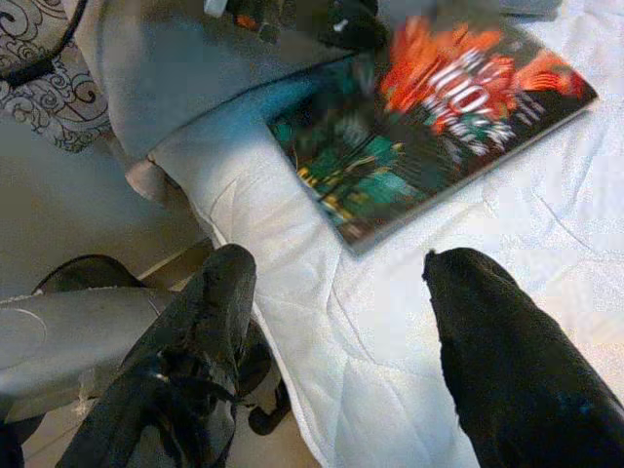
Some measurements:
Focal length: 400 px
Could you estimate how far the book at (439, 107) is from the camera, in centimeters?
28.3 cm
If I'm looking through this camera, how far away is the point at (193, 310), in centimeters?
7.3 cm
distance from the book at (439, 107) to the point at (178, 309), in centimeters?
26.2 cm
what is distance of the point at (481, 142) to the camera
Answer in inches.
10.3 in
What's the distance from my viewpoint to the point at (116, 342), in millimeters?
336 mm
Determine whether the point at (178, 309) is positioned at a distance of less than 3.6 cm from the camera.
no
